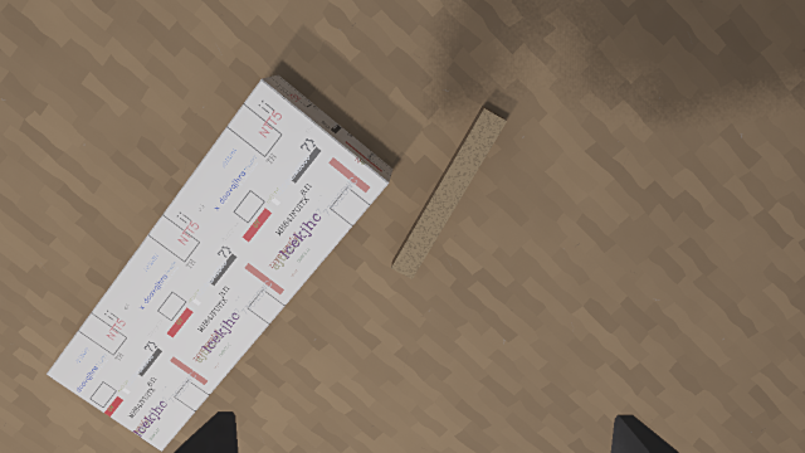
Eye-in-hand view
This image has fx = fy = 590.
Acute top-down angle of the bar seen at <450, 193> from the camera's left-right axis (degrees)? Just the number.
61

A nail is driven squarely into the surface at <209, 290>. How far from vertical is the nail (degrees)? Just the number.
0

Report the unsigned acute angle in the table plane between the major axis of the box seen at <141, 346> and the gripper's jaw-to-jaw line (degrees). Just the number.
51

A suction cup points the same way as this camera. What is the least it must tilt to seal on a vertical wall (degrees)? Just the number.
72

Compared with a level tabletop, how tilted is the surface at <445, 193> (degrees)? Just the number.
1

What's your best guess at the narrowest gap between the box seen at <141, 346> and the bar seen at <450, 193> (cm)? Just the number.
3

